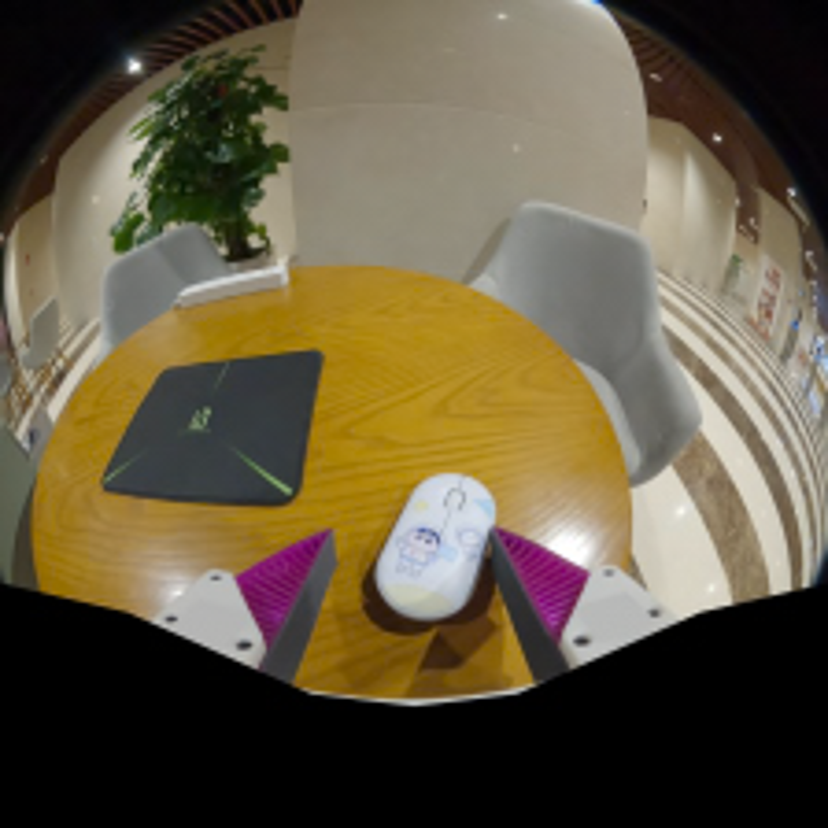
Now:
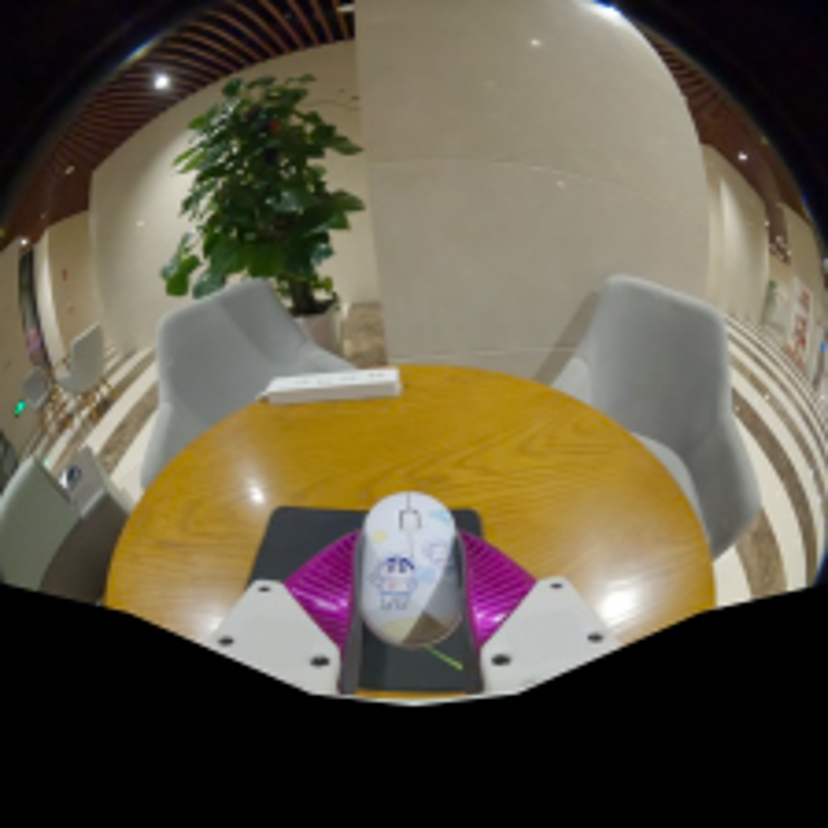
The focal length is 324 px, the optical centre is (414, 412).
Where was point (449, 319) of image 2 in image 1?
[360, 243]
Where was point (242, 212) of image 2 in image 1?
[183, 167]
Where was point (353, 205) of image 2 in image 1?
[286, 155]
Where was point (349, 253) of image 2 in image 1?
[290, 206]
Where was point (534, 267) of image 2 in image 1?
[445, 194]
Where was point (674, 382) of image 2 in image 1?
[593, 302]
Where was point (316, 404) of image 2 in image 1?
[215, 302]
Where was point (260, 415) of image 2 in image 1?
[170, 321]
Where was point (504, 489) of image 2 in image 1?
[355, 339]
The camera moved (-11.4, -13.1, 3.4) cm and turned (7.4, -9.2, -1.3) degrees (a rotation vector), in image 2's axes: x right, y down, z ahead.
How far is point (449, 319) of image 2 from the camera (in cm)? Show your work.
Match in image 1: (360, 243)
Lens distortion: too large to triangulate
Depth ~ 97.4 cm
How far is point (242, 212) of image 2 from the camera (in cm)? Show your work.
Match in image 1: (183, 167)
Lens distortion: too large to triangulate
Depth ~ 104.1 cm
